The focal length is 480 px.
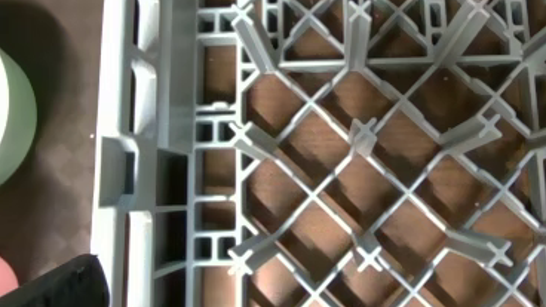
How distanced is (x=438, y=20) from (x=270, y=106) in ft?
0.382

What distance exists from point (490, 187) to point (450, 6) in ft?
0.374

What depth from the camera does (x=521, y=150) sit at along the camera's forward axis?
271mm

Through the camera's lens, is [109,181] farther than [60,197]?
No

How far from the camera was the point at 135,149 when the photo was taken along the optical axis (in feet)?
0.738

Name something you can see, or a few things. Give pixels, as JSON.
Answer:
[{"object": "grey dishwasher rack", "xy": [459, 120]}]

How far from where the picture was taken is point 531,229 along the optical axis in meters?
0.267

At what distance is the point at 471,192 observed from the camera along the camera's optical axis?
0.913ft

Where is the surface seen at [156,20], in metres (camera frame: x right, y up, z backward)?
(-0.058, 0.068, -0.249)

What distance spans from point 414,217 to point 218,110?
0.133 m

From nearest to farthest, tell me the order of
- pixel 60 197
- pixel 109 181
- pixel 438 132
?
1. pixel 109 181
2. pixel 438 132
3. pixel 60 197

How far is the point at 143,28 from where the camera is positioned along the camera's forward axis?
24.6 centimetres

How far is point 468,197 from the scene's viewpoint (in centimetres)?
27.9

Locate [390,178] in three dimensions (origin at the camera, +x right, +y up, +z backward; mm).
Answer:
(70, -15, -279)

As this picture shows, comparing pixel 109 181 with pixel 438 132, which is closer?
pixel 109 181

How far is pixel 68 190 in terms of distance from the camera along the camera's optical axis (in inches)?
12.29

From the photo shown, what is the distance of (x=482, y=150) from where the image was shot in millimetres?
279
